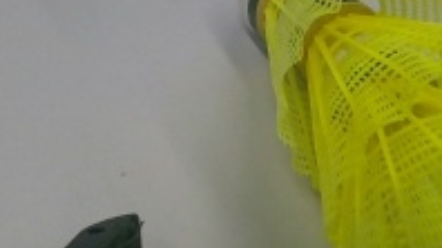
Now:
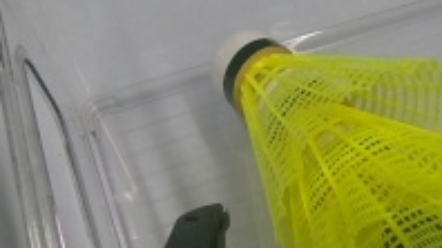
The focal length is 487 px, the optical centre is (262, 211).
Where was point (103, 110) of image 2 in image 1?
out of view
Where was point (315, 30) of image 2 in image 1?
out of view
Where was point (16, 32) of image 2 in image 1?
out of view
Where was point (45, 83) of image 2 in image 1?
out of view
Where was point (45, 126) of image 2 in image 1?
out of view
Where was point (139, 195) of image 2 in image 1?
out of view
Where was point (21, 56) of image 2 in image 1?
out of view
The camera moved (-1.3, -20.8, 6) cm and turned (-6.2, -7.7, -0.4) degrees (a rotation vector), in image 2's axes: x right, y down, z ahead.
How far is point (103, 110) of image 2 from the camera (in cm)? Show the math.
In image 1: out of view, so can't triangulate
Depth ~ 18.4 cm
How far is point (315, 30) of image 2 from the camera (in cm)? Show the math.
In image 1: out of view, so can't triangulate
Depth ~ 20.5 cm
